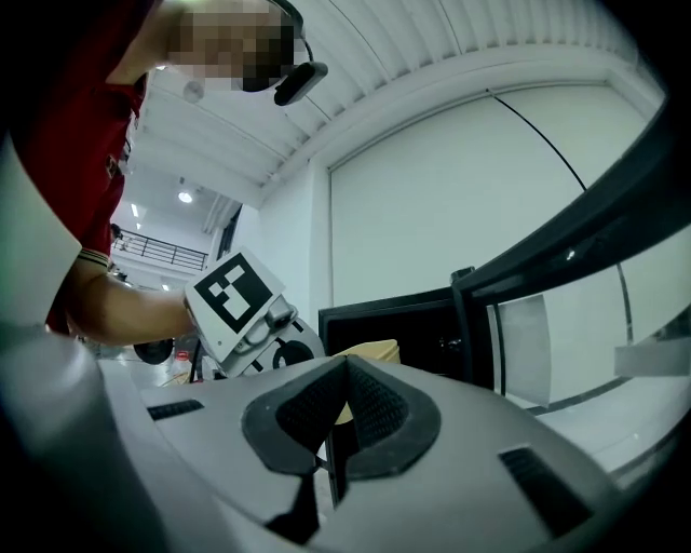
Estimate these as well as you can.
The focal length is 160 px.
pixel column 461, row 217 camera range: 32 inches
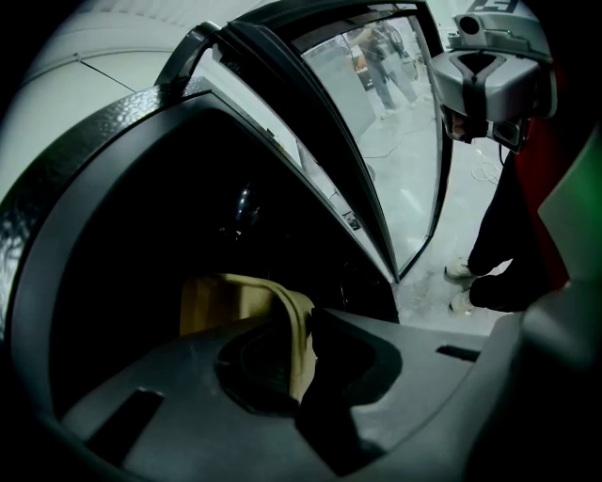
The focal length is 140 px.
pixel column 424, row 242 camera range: 29 inches
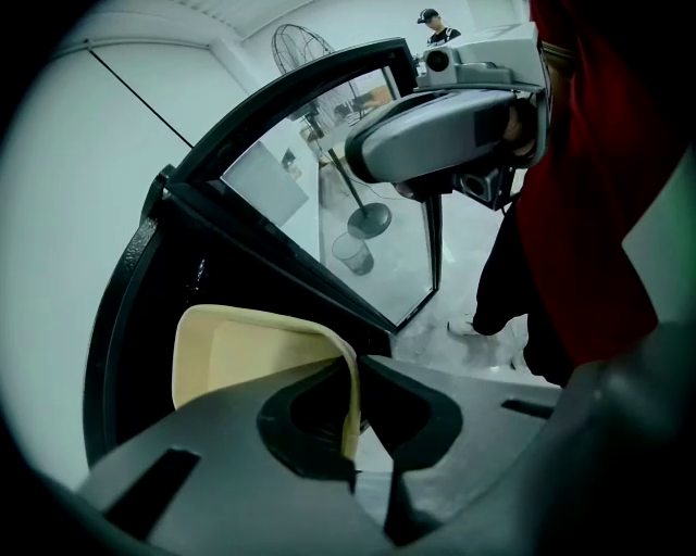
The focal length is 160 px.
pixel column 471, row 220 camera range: 40 inches
